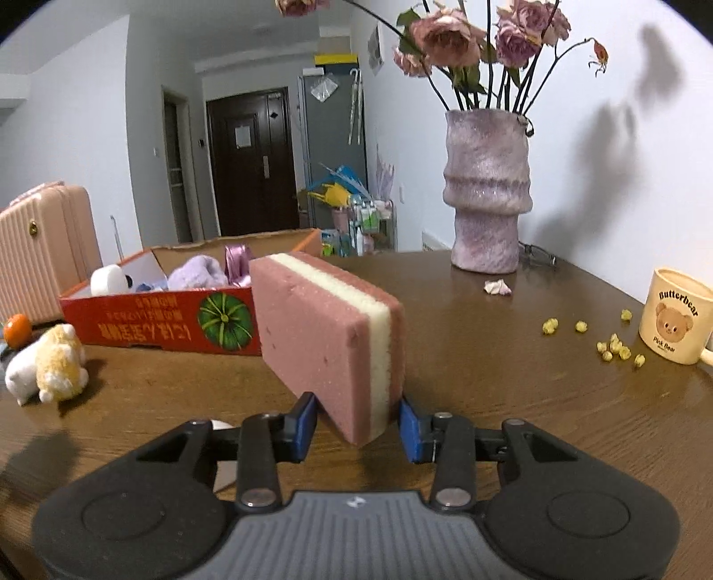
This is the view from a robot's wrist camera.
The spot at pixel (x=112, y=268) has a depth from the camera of 0.353 m.
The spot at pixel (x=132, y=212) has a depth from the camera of 2.185 m.
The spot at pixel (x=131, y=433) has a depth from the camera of 0.206 m.
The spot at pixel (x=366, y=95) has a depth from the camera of 2.278 m.
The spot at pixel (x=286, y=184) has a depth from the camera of 4.351 m.
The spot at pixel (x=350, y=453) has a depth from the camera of 0.195 m.
